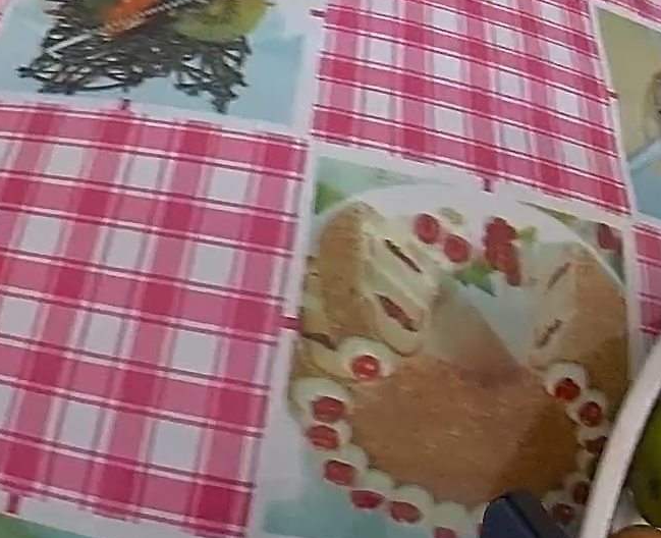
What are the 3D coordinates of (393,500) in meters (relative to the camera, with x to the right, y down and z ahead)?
(0.018, 0.061, 0.160)

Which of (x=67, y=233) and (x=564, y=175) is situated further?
(x=564, y=175)

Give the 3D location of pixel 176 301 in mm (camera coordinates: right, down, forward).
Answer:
(-43, 9, 171)

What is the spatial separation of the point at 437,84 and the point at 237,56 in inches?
2.88

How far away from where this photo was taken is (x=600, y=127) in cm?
23.3

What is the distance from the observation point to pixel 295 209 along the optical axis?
18.9cm

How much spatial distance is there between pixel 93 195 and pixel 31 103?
4.5 centimetres

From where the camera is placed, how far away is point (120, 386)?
0.158 meters

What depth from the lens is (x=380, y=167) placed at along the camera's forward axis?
0.201 meters

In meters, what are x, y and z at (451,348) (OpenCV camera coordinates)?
(0.036, 0.023, 0.181)

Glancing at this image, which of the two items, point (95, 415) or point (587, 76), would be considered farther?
point (587, 76)

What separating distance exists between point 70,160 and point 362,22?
0.121m

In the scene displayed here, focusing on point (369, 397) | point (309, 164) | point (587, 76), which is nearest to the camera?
point (369, 397)

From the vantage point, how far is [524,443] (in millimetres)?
174

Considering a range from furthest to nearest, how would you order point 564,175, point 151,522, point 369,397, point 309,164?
point 564,175 > point 309,164 > point 369,397 > point 151,522

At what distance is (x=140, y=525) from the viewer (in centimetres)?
14.4

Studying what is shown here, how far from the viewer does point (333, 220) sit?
19.0 cm

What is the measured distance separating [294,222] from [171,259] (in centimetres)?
3.8

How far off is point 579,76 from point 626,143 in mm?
34

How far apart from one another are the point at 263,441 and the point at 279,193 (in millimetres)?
75

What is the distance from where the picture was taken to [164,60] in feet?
0.673

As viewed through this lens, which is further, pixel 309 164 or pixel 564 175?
pixel 564 175

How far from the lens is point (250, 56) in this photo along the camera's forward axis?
0.697ft
